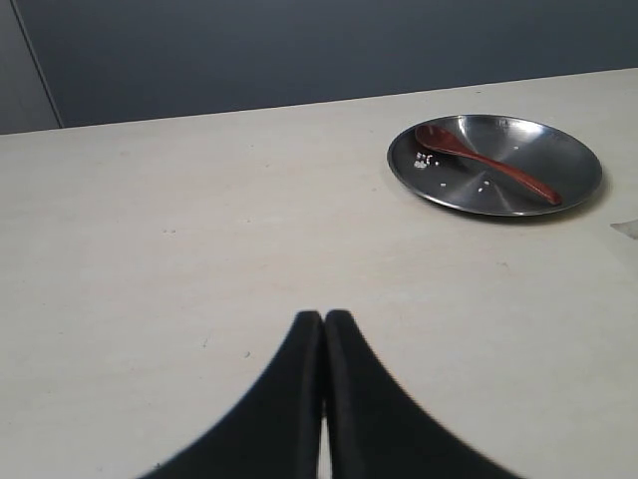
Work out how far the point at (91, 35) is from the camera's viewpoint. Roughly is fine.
749 mm
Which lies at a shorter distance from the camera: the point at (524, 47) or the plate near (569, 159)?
The plate near (569, 159)
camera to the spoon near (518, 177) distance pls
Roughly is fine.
455 mm
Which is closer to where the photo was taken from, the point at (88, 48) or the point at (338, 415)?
The point at (338, 415)
